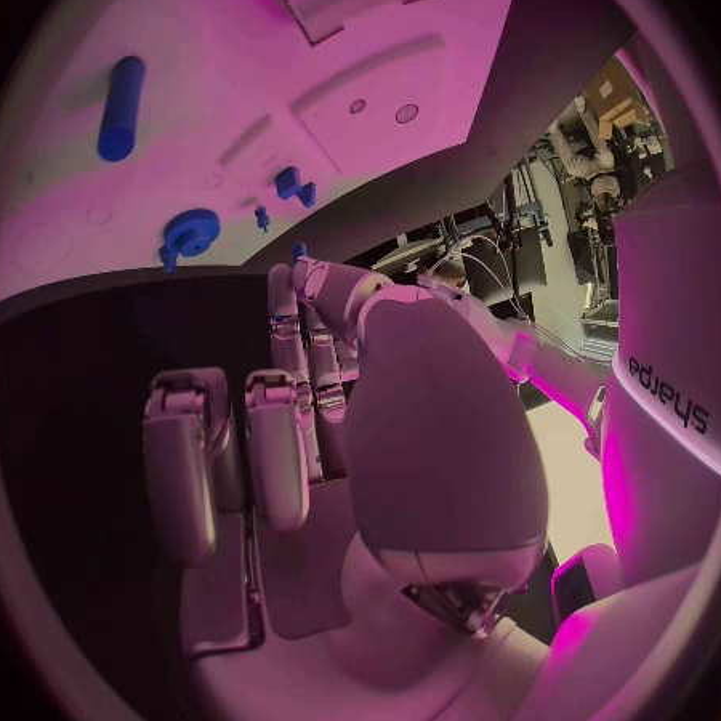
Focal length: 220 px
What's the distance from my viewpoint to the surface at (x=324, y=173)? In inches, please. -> 7.6 in
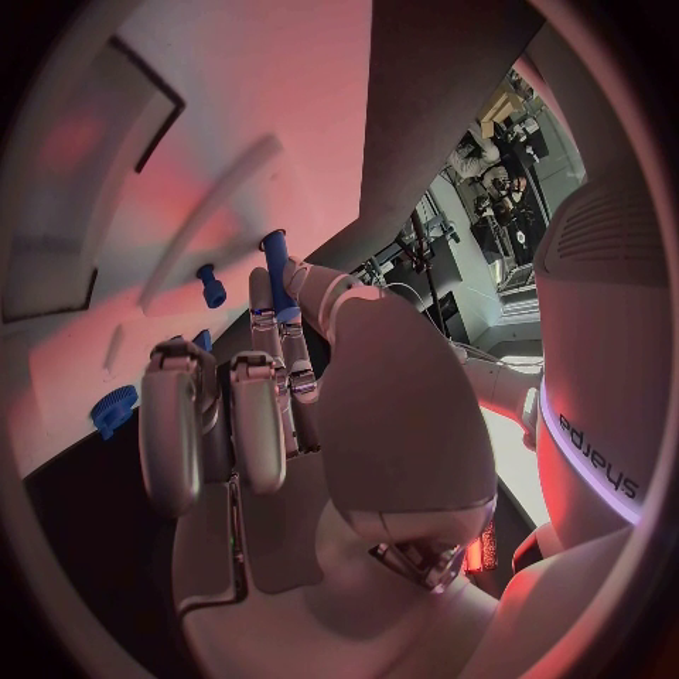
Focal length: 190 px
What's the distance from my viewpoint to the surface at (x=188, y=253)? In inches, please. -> 3.0 in
